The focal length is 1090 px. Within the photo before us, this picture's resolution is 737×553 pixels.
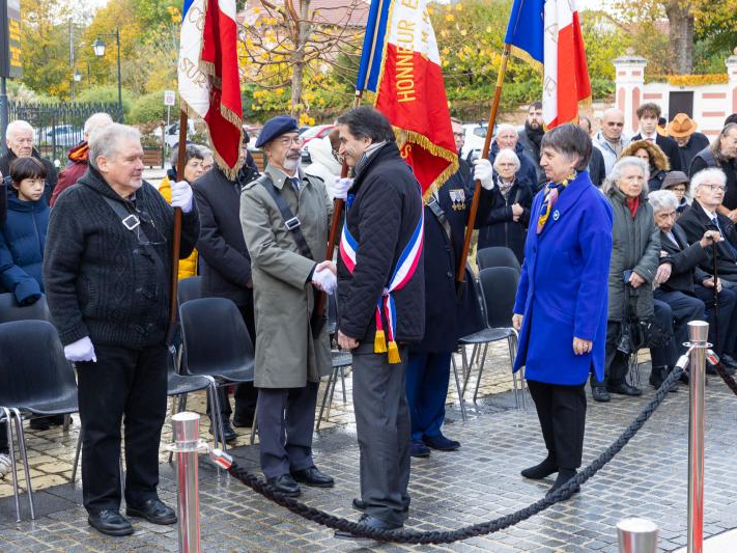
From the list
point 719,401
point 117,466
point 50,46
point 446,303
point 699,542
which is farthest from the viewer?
point 50,46

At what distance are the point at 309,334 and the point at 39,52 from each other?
55606 millimetres

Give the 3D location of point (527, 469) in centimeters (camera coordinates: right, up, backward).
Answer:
(92, -112, -633)

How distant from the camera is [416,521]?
18.1ft

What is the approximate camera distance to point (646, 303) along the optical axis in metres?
8.49

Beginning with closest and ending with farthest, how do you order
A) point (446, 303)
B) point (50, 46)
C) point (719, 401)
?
1. point (446, 303)
2. point (719, 401)
3. point (50, 46)

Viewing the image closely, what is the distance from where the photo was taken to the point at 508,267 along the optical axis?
8840 millimetres

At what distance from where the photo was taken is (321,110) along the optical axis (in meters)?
40.3

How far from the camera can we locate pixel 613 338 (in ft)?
27.7

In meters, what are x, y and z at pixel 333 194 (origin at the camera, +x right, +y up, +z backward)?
(-0.19, 0.44, -5.87)

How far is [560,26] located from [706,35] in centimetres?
3409

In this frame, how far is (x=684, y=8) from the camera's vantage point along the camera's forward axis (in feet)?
105

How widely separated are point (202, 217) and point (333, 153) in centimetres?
286

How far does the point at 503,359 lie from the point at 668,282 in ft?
5.59

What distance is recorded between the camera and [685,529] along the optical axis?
536 cm

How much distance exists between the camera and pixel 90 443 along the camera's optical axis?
541 centimetres

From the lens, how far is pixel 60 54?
59650 mm

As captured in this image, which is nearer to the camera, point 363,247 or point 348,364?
point 363,247

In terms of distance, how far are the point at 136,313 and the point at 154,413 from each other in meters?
0.60

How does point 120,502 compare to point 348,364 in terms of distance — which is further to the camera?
point 348,364

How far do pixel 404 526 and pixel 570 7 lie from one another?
3.51 metres

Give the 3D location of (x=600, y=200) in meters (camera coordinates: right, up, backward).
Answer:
(1.26, 0.41, -5.91)
